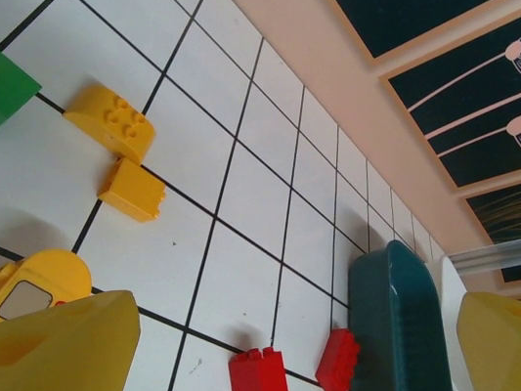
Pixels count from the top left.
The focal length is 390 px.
If the green brick seen at [8, 86] is going to bump into the red lego seen at [256, 372] by moving sideways, it has to move which way in the picture, right or left?
Answer: right
Hauling the red lego seen at [256, 372] over to the green brick seen at [8, 86], which side of the red lego seen at [256, 372] is the leading side, right or left?
Answer: left
